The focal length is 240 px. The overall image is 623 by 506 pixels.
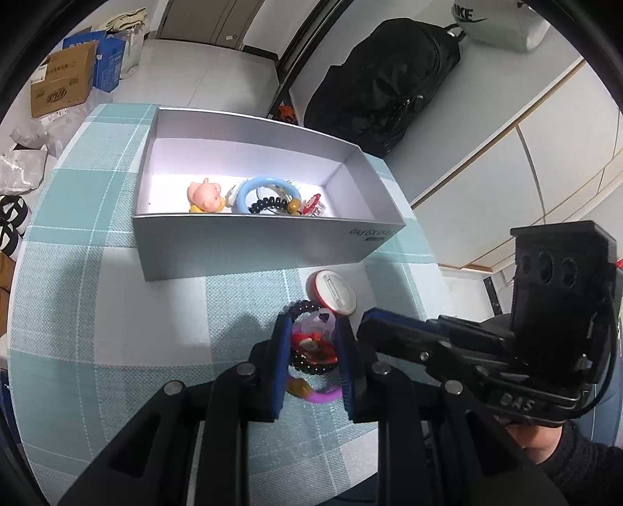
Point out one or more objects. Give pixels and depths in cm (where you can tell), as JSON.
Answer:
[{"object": "purple ring", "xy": [323, 397]}, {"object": "grey box", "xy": [249, 249], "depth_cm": 13.4}, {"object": "black backpack", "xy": [389, 82], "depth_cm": 35.4}, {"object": "blue ring", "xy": [269, 191]}, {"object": "black bead bracelet", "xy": [308, 360]}]

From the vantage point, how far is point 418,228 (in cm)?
32.1

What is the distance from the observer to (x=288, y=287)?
17.5 cm

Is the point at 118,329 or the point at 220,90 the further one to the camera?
the point at 220,90

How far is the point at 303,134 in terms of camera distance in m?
0.18

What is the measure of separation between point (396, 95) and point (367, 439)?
54.2 cm

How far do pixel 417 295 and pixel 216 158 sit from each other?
24.2 centimetres

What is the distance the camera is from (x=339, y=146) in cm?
20.4

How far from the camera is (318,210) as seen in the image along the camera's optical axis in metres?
0.21

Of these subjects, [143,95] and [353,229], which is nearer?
[353,229]

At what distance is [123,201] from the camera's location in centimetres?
13.2

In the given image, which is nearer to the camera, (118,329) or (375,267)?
(118,329)

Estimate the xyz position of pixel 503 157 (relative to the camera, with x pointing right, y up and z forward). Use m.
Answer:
(0.423, 0.237, 0.362)

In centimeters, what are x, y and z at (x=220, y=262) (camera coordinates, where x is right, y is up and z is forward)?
(-5.4, 0.2, 13.5)

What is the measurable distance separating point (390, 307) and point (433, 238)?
58.8 centimetres

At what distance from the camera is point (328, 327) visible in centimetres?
12.2

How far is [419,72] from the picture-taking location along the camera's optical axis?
1.027ft

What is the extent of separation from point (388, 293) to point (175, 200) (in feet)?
0.68
